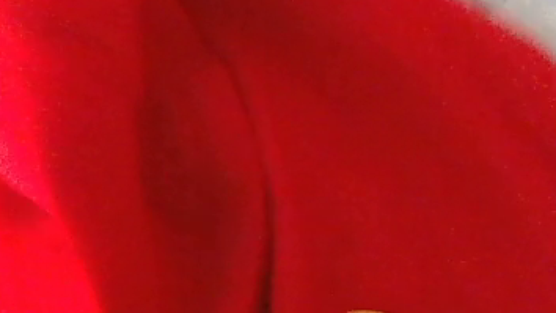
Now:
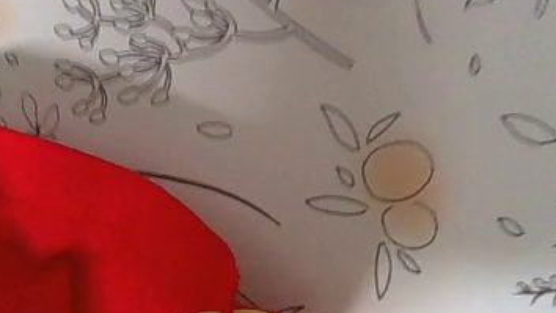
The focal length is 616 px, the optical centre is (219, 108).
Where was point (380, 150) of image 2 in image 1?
out of view
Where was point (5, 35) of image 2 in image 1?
out of view
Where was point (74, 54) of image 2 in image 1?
out of view
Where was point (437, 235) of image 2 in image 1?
out of view
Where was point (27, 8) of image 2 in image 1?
out of view
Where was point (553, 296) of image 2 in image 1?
out of view
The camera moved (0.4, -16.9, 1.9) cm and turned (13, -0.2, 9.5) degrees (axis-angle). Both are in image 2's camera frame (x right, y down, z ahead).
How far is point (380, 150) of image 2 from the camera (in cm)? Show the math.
In image 1: out of view, so can't triangulate
Depth by eye ≈ 11.5 cm
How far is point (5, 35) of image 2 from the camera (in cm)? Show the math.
In image 1: out of view, so can't triangulate
Depth by eye ≈ 13.3 cm
